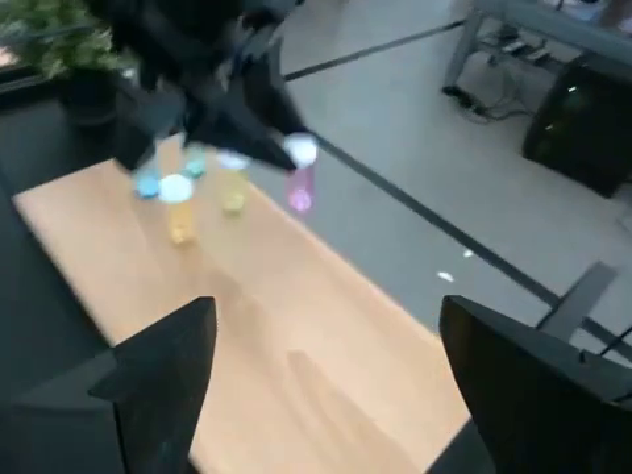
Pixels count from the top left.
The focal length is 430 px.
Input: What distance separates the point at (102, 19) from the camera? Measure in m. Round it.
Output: About 0.26 meters.
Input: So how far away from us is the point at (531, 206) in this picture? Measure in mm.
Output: About 1993 millimeters.
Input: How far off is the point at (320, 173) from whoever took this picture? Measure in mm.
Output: About 1936 millimeters.
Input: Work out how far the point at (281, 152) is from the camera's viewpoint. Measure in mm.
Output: About 294 millimeters.
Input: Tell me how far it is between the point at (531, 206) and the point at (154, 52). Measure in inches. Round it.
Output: About 80 inches.
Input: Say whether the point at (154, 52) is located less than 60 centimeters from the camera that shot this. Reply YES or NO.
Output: YES.
